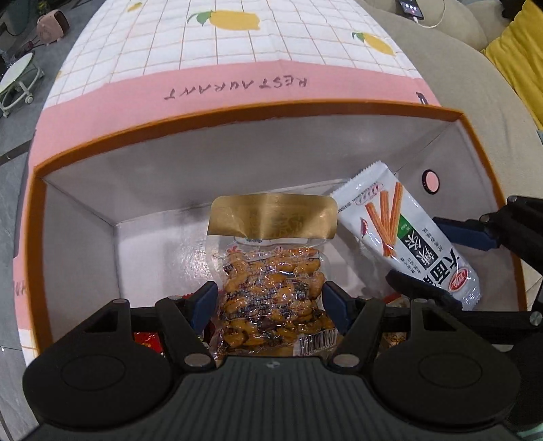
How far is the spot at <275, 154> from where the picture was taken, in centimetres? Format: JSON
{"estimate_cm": 15.9}

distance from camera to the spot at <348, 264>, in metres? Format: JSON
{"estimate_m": 0.213}

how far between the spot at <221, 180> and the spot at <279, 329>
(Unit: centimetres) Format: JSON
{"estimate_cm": 10.8}

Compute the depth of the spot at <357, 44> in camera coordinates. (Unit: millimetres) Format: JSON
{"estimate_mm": 316}

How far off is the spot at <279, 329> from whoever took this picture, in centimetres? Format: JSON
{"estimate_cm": 13.3}

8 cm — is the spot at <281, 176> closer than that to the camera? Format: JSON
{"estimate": false}

